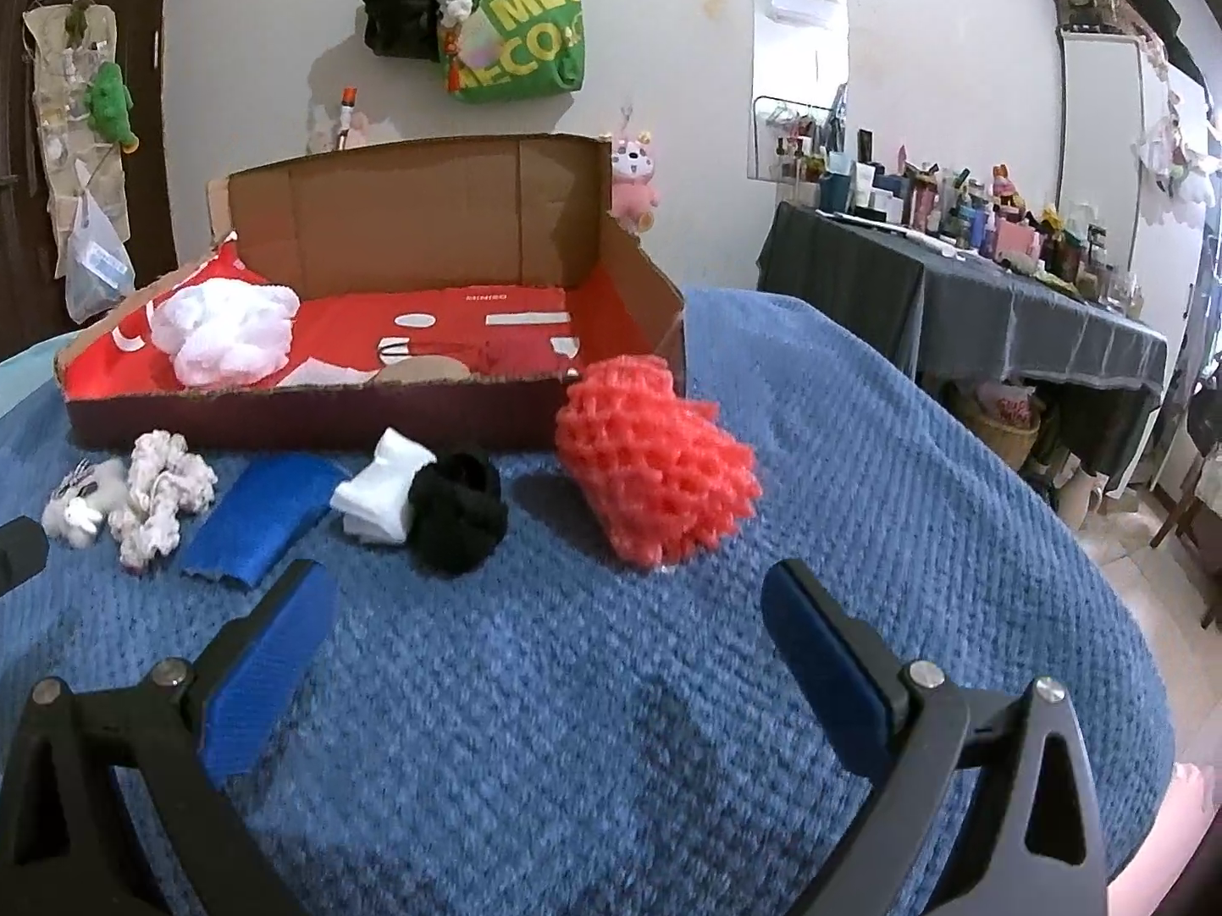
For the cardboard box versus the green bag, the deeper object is the green bag.
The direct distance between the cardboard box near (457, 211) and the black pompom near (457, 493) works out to 12.9in.
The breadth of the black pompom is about 1.3in.
